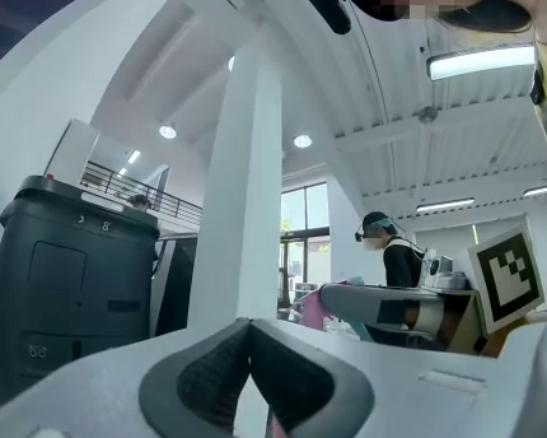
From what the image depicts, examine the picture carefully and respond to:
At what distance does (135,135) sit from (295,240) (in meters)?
5.879

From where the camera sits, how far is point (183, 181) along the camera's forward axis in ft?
19.685

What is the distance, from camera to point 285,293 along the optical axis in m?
1.725

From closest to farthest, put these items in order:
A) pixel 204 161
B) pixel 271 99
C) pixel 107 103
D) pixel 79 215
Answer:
pixel 79 215, pixel 271 99, pixel 107 103, pixel 204 161

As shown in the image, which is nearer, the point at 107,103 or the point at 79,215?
the point at 79,215

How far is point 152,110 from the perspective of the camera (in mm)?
4357

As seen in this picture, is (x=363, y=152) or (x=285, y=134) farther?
(x=285, y=134)

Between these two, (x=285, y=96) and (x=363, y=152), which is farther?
(x=363, y=152)

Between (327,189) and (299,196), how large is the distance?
3.299 ft

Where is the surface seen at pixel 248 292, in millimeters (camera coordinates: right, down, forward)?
(-68, 212, 529)

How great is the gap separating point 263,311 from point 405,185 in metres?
3.772

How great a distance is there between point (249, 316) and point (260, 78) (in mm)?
998

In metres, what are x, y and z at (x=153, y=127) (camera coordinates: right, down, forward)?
(-3.577, -2.851, 4.875)

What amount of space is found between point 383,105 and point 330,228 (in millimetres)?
4096

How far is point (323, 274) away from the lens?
17.919 ft

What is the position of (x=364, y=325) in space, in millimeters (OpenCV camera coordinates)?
(80, 90, 148)

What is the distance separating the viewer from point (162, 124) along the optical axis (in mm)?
4782

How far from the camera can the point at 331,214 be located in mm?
5679

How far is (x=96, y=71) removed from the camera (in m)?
0.955

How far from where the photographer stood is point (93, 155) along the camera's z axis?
4014 mm

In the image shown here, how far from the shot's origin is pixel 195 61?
11.079 ft

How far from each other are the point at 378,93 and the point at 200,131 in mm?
4997

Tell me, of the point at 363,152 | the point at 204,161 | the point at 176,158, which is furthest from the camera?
the point at 204,161
